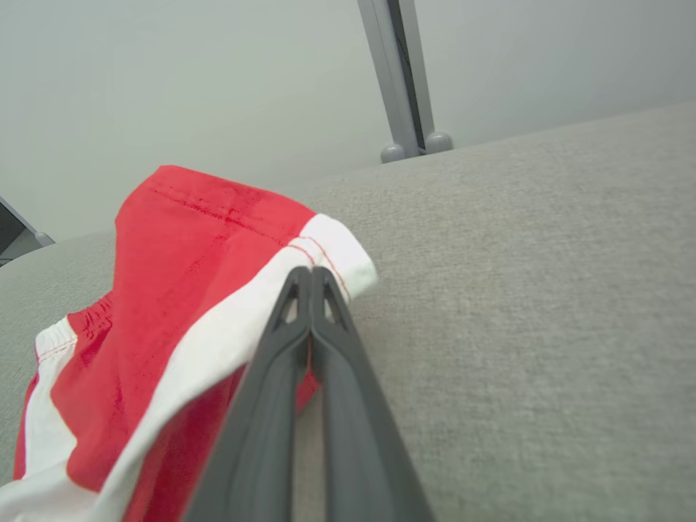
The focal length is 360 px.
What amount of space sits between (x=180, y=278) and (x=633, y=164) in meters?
0.25

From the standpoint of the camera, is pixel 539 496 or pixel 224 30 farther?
pixel 224 30

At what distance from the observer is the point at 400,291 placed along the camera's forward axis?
18.0cm

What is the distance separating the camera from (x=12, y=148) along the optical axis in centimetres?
68.1

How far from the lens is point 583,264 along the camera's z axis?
164mm

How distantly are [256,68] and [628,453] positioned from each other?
23.02 inches

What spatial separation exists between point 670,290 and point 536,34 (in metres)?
0.44

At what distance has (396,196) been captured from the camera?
25.4 centimetres

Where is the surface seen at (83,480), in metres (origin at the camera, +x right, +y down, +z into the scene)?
(-0.091, 0.076, 0.112)

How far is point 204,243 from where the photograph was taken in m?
0.15

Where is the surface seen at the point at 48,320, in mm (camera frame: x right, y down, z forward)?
(-250, 50, 272)

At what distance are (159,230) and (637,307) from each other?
20.1 cm

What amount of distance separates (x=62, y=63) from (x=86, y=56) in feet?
0.19

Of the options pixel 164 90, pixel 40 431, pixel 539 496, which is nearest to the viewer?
pixel 539 496

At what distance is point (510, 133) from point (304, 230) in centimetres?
51.7

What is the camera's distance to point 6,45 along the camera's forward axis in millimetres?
530

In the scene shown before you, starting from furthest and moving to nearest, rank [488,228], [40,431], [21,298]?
[21,298] > [488,228] > [40,431]

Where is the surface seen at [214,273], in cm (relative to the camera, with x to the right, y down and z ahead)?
(-5.6, 0.5, 14.4)

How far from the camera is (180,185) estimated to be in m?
0.17

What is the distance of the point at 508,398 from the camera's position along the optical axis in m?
0.13

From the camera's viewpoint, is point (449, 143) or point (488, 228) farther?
point (449, 143)

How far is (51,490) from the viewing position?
113 millimetres

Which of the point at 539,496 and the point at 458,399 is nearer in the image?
the point at 539,496
